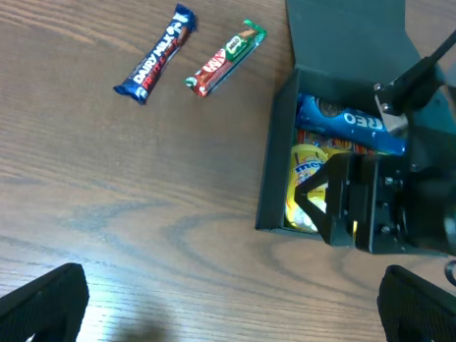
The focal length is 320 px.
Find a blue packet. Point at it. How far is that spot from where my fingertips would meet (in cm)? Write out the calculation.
Where the fingertips would meet: at (227, 281), depth ≈ 9.5 cm
Blue packet: at (333, 120), depth ≈ 38.8 cm
Forward = object depth - fingertip depth = 38.8 - 9.5 = 29.3 cm
Right of the fingertips ≈ 12.6 cm
Down from the fingertips ≈ -9.2 cm
Total distance = √(forward² + right² + down²) = √(29.3² + 12.6² + (-9.2)²) = 33.2 cm
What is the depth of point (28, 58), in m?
0.378
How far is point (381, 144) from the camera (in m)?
0.405
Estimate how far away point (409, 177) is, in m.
0.214
